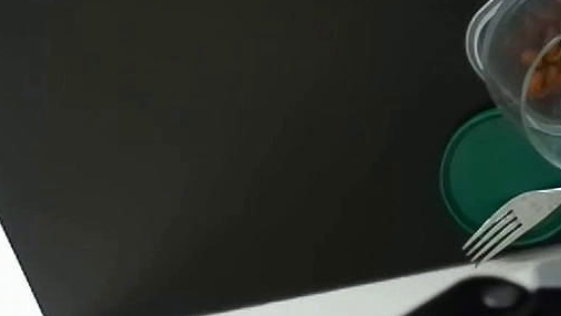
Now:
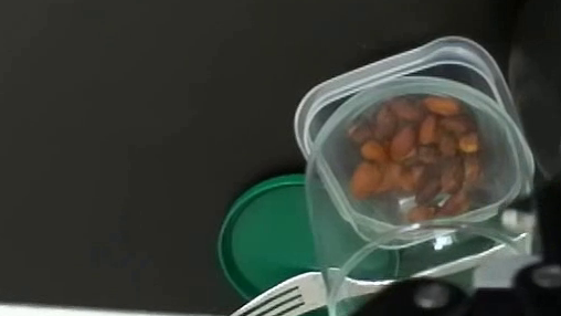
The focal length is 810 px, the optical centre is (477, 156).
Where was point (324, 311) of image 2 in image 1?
[536, 229]
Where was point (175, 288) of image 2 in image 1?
[420, 244]
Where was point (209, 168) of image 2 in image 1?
[418, 127]
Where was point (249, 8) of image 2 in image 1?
out of view
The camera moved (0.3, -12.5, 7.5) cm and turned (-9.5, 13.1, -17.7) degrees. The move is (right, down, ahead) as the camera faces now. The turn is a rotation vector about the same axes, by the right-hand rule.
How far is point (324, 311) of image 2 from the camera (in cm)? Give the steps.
Same point in image 1: (536, 229)
Lens distortion: small
Corrected for the turn = (536, 229) rotated by (9.5, -13.1, 17.7) degrees = (348, 82)
Shift in y = 82 - 311 = -229 px
Pixels from centre = 82 - 156 = -74 px
Depth = (focal length * move down - pixels from centre * move ahead) / shift = (810 * (-12.5) - (-74) * 7.5) / (-229) = (-10125 - (-555)) / (-229) = -9570 / (-229) = 41.8 cm
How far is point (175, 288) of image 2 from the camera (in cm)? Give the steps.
Same point in image 1: (420, 244)
Lens distortion: small
Corrected for the turn = (420, 244) rotated by (9.5, -13.1, 17.7) degrees = (226, 60)
Shift in y = 60 - 288 = -228 px
Pixels from centre = 60 - 156 = -96 px
Depth = (focal length * move down - pixels from centre * move ahead) / shift = (810 * (-12.5) - (-96) * 7.5) / (-228) = (-10125 - (-720)) / (-228) = -9405 / (-228) = 41.2 cm
